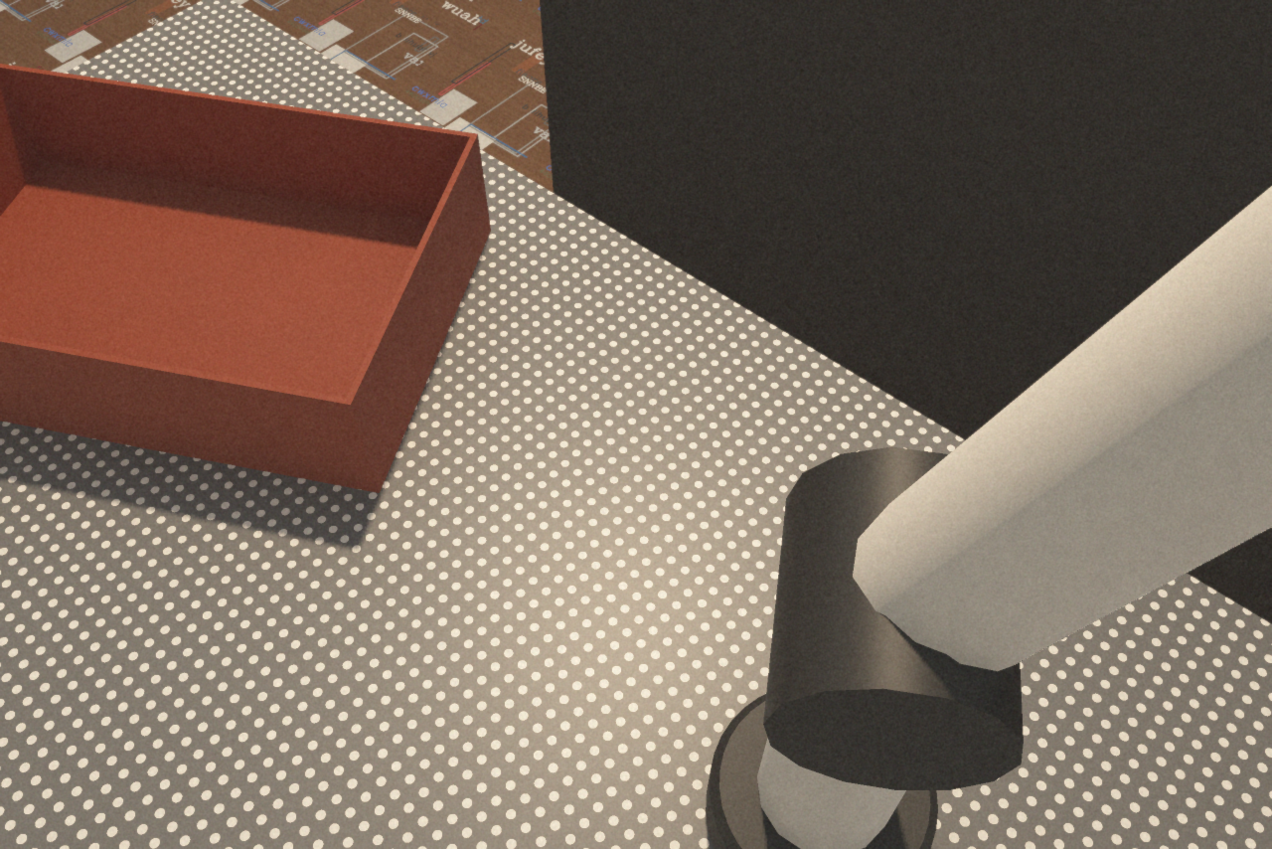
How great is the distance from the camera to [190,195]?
71.8cm

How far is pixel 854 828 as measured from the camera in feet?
1.355

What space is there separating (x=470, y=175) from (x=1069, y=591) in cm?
47.0

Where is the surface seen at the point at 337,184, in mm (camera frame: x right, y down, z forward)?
(-187, -151, 695)

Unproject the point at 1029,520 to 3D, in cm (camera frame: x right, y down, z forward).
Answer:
(9.0, 2.2, 25.3)

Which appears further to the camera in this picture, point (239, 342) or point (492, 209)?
point (492, 209)

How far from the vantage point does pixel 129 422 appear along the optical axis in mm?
582

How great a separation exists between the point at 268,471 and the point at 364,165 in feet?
0.671

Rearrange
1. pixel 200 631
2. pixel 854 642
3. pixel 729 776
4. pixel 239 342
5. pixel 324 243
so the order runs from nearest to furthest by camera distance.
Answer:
pixel 854 642
pixel 729 776
pixel 200 631
pixel 239 342
pixel 324 243

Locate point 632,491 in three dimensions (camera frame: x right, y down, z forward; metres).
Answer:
(-0.002, 0.035, 0.586)

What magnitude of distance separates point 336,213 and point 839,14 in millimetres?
476

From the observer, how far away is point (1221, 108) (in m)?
0.769

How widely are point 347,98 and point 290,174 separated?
113mm

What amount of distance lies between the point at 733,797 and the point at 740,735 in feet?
0.088

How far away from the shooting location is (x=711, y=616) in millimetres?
542

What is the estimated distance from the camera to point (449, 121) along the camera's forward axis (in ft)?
7.235

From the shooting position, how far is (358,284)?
0.671 metres

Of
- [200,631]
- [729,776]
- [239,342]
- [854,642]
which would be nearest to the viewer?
[854,642]

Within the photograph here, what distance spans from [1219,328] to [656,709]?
0.355 metres

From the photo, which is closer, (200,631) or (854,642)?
(854,642)

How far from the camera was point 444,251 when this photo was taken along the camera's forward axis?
0.621m

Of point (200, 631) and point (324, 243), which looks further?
point (324, 243)

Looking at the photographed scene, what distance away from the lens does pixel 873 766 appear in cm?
33.0
